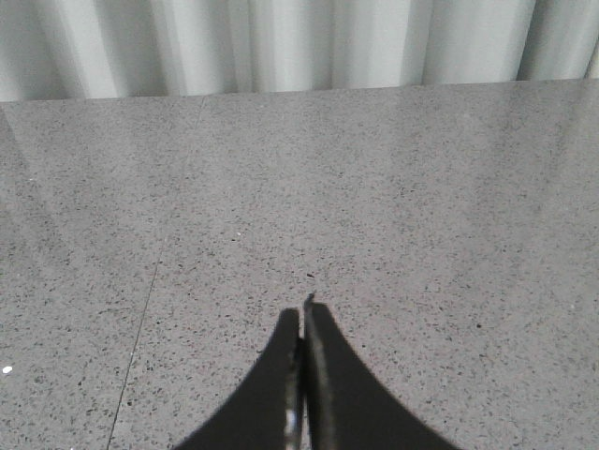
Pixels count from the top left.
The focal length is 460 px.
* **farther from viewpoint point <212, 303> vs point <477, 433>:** Point <212, 303>.
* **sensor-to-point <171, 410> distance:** 11 inches.
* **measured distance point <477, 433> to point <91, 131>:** 20 inches.
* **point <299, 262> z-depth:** 15 inches.
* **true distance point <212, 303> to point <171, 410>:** 3 inches.
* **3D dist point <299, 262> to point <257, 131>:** 9 inches.
